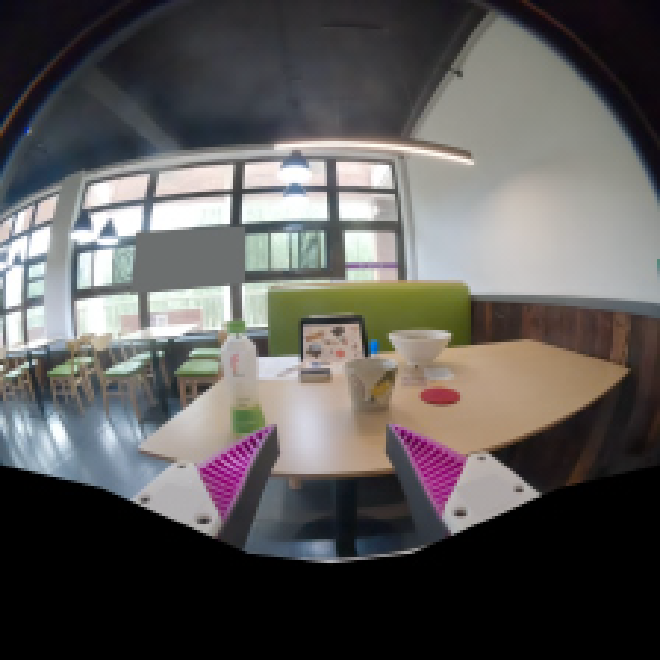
**Question:** What's the distance from my viewpoint to the bottle? I need it in metres.
**Answer:** 0.38 meters

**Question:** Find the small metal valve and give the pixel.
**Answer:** Not found

**Question:** Does the gap between the lens and the worktop at (502, 378) exceed 0.4 meters? Return a boolean.
**Answer:** True

